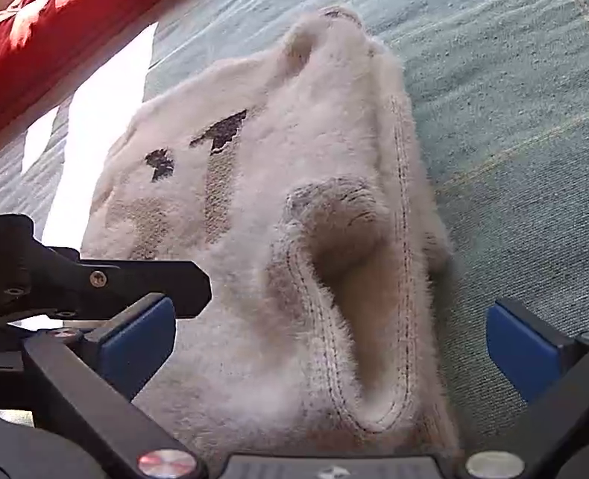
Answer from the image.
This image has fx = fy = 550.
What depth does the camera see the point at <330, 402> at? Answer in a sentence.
The point at <330, 402> appears at a camera distance of 17.4 cm.
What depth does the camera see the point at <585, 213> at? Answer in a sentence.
The point at <585, 213> appears at a camera distance of 23.9 cm.
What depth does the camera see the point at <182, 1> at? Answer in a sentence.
The point at <182, 1> appears at a camera distance of 78.6 cm.
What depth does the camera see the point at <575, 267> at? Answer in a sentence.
The point at <575, 267> appears at a camera distance of 23.0 cm.
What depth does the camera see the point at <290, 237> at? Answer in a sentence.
The point at <290, 237> appears at a camera distance of 22.1 cm.
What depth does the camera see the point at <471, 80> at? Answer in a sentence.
The point at <471, 80> appears at a camera distance of 33.1 cm.
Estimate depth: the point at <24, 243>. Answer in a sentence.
The point at <24, 243> appears at a camera distance of 12.9 cm.
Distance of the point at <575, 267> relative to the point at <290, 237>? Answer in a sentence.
A straight line from the point at <290, 237> to the point at <575, 267> would be 13.0 cm long.
